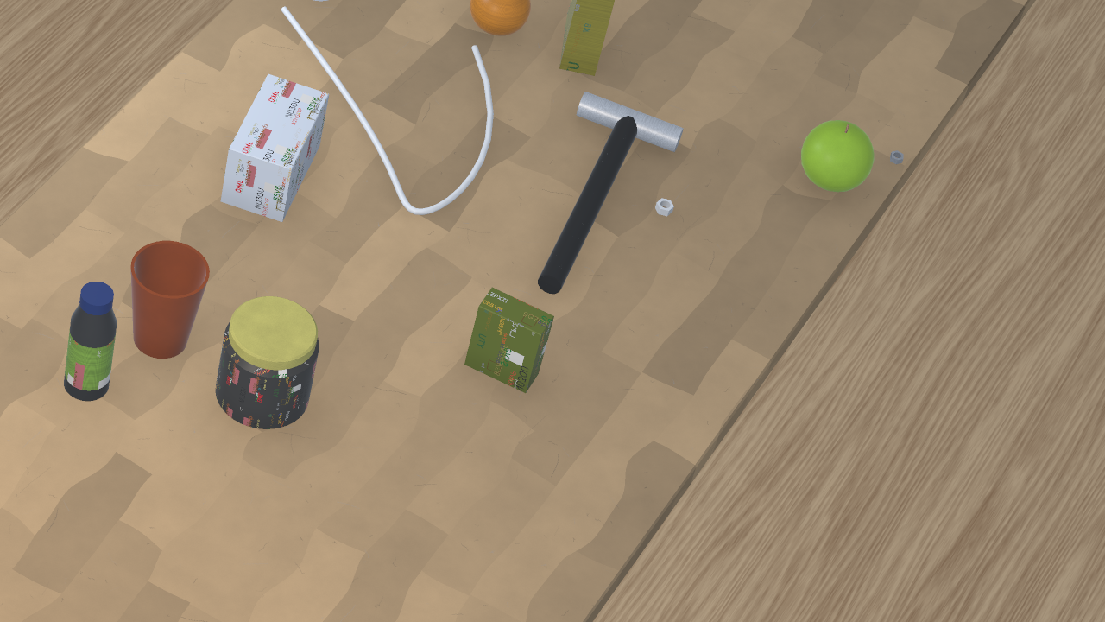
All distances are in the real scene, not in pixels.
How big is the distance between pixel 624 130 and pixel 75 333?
2.244ft

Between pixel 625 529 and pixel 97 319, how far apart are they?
1.733ft

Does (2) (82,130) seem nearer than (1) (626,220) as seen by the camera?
No

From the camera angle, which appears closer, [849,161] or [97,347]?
[97,347]

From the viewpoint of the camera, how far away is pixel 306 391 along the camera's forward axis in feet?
9.83

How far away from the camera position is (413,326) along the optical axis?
313.2 centimetres

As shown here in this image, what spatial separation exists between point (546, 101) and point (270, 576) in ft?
2.35

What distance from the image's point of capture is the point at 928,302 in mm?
4161

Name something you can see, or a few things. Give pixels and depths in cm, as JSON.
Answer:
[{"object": "bottle", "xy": [91, 343], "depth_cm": 293.4}, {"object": "box", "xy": [508, 339], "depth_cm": 306.2}]

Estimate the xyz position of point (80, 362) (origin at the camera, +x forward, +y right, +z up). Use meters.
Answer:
(2.955, -0.434, -0.047)

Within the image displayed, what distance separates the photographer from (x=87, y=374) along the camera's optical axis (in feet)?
9.73

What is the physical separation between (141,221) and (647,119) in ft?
1.81

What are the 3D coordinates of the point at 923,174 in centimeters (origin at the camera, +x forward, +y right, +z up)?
(432.6, 49.9, 18.4)

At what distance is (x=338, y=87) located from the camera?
10.941ft

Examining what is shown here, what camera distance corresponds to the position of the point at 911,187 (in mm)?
4304

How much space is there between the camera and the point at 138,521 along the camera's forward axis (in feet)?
9.54

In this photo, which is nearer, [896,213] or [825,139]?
[825,139]

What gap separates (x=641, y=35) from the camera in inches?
137.15
